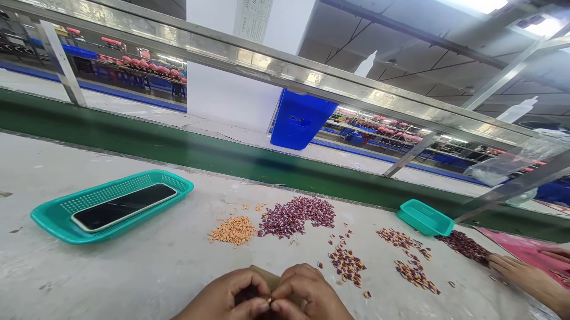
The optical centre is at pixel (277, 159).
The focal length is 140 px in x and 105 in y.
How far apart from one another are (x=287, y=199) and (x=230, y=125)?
39.54 inches

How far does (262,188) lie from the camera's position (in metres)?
0.521

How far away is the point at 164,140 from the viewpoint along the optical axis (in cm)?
72.3

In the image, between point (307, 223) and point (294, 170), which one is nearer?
point (307, 223)

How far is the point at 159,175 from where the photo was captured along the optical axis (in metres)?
0.412

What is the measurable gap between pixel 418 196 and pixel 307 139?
0.851 m

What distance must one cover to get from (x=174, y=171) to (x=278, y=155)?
1.726ft

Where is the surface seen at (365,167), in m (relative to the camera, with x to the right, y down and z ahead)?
(0.676, 0.082, 1.084)

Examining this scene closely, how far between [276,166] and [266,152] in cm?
19.1

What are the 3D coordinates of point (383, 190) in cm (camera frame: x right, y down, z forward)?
(62.4, 23.5, 83.2)

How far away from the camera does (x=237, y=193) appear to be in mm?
462

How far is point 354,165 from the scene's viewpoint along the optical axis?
1069mm

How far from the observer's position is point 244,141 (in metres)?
0.925

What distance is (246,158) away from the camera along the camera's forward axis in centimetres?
71.4

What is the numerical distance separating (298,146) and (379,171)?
691mm

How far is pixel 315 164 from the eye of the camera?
89.3 cm

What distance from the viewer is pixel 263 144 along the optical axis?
0.955 metres

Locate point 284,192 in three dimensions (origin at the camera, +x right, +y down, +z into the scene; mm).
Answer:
(26, 163, 532)

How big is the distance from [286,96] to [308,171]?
56.5cm
